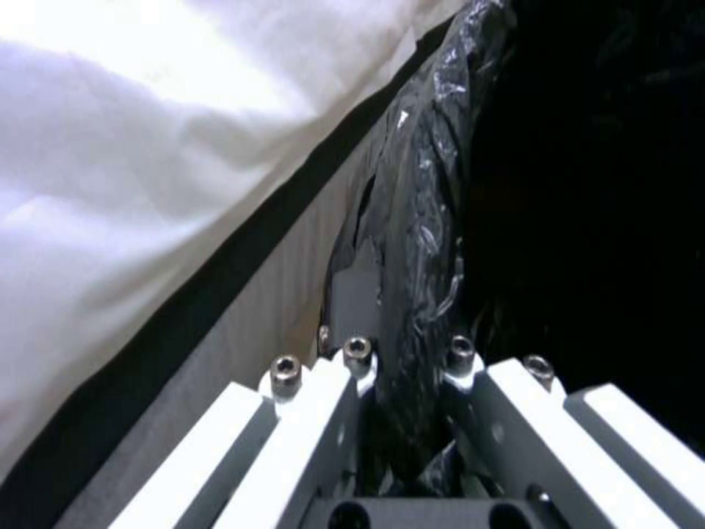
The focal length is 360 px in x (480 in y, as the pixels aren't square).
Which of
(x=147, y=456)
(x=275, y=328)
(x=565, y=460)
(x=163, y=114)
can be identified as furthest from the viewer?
(x=275, y=328)

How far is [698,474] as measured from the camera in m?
0.062

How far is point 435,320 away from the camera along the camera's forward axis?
95mm

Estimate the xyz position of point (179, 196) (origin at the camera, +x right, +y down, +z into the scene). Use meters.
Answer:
(-0.120, -0.035, 0.249)

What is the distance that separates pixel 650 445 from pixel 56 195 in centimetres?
25.4

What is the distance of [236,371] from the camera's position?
460 millimetres

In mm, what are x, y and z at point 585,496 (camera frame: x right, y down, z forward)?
(39, 29, 60)

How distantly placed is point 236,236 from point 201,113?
0.155 metres

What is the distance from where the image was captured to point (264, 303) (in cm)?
49.2

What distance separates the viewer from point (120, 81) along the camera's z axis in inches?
8.00

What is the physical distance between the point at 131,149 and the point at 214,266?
16.3cm

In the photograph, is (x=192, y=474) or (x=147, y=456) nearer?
(x=192, y=474)

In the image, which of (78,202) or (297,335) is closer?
(78,202)

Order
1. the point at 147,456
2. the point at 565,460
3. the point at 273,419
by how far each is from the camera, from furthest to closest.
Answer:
1. the point at 147,456
2. the point at 273,419
3. the point at 565,460

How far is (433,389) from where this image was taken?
0.095 meters

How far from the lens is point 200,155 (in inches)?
9.98

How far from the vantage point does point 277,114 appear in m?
0.314

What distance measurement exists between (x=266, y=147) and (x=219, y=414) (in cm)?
26.1

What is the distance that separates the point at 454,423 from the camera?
98 mm

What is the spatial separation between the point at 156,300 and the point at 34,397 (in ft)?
0.271

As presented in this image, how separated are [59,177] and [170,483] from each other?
18.8 centimetres

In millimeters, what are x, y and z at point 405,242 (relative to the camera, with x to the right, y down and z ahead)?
(15, -4, 100)

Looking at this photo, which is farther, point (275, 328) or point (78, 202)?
point (275, 328)
